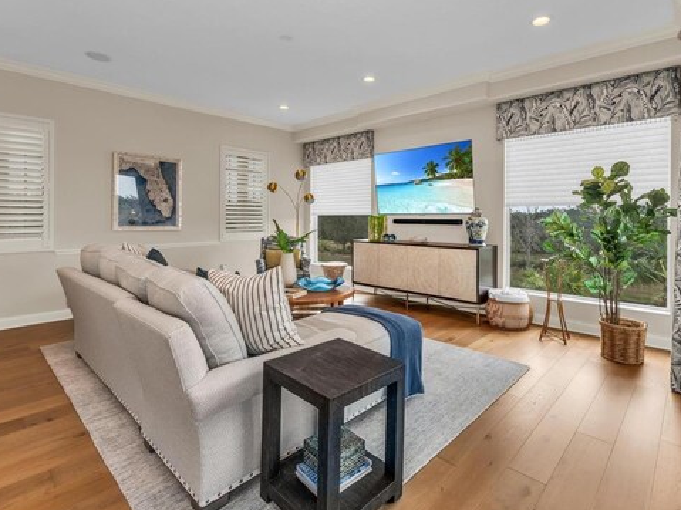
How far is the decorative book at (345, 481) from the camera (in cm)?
150.6
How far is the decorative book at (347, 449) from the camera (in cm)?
154.3
